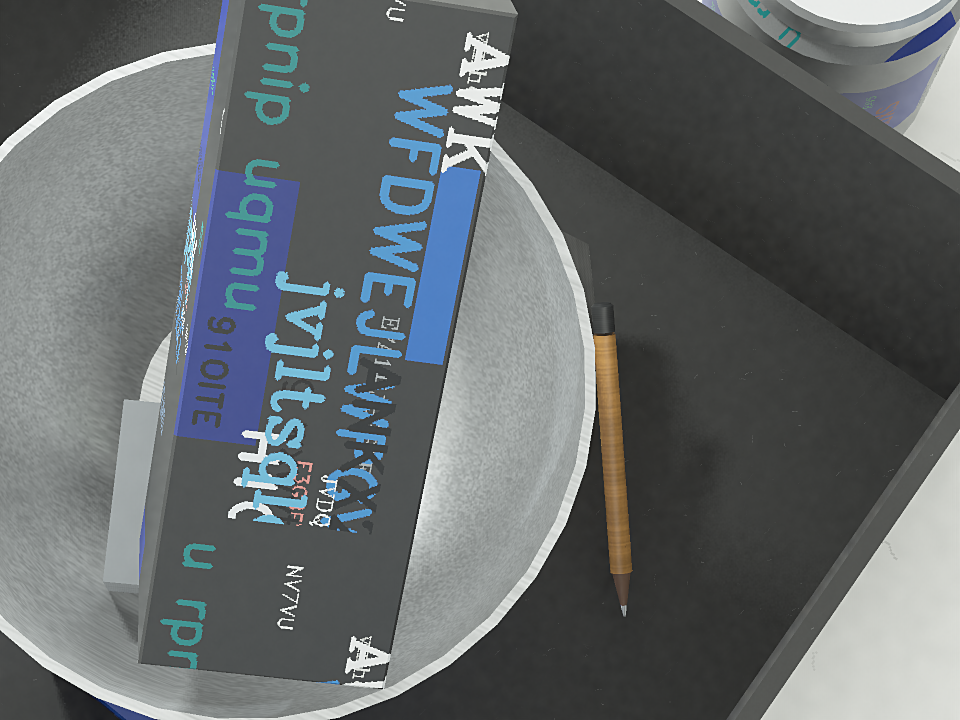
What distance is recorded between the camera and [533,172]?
2.910ft

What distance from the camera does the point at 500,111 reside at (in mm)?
893

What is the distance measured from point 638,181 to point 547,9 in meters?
0.104

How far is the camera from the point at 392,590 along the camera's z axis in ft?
2.160

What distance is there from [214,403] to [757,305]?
0.969 feet

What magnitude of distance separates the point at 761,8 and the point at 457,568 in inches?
8.03

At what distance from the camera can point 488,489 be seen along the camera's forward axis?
75.2 centimetres

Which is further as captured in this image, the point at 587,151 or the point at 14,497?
the point at 587,151

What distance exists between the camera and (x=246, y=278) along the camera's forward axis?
62.0 cm

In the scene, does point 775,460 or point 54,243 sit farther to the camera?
point 775,460

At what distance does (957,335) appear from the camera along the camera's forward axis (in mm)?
805

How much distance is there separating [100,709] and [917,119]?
357 millimetres

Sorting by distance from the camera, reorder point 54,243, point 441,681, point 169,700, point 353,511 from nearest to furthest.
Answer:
point 353,511 < point 169,700 < point 54,243 < point 441,681

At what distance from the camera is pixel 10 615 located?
696 mm

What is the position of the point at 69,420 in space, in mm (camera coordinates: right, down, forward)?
(-127, 19, 766)

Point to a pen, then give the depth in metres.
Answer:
(612, 448), 0.821 metres

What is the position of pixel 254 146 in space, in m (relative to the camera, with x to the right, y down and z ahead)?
(-0.055, -0.052, 0.607)

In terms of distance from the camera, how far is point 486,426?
761 mm
